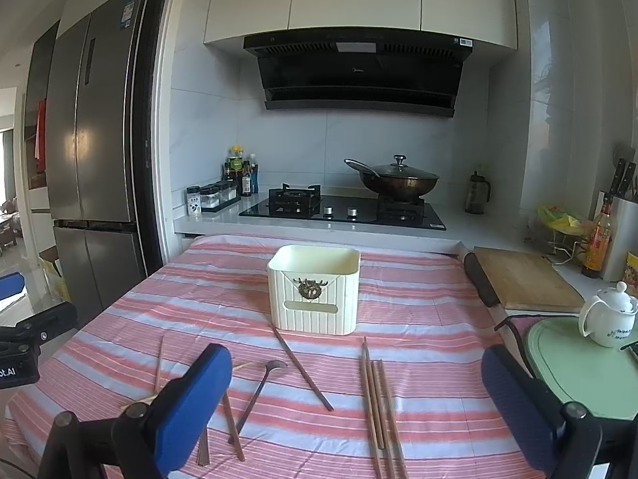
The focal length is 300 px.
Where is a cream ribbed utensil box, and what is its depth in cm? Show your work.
Pixel: (312, 283)
Endpoints: (269, 287), (358, 292)
Size in pixels = sqrt((358 - 269)^2 + (292 - 287)^2) = 89 px
True size ≈ 15.7 cm
Distance = focal length * true size / size in pixels = 300 * 15.7 / 89 = 52.9 cm
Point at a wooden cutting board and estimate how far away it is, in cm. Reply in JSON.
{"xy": [526, 283], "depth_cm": 60.7}
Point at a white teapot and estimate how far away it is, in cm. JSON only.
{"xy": [611, 311], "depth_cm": 35.8}
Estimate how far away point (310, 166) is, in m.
1.46
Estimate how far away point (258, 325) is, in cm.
55.7
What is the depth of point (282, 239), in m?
0.95
